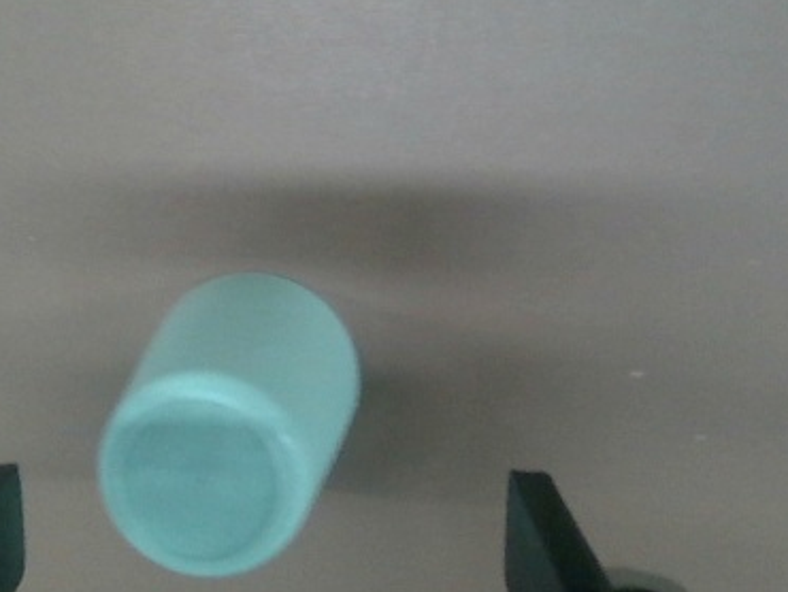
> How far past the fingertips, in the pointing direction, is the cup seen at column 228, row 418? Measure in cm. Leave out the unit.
4.4
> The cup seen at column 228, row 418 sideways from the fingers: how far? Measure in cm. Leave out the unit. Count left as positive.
1.4
